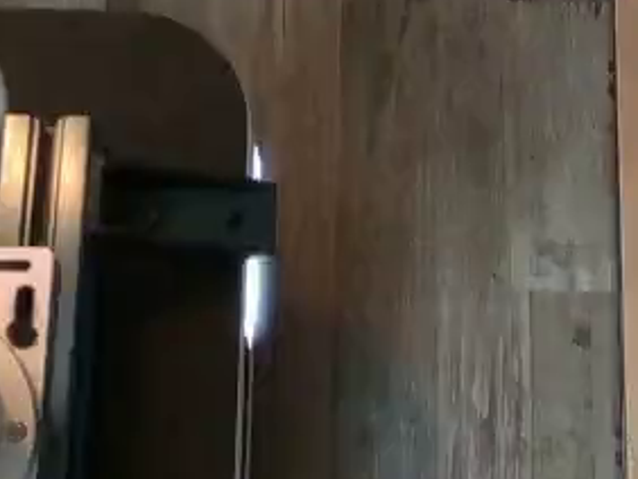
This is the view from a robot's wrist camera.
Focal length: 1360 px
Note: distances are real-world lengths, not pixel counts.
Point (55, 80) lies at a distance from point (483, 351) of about 0.403 metres.
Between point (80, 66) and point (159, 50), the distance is 0.049 metres.
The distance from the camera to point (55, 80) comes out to 0.872 metres.
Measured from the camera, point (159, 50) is 0.878 metres away.
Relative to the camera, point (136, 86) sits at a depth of 0.868 metres.
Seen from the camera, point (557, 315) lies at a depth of 1.085 metres.
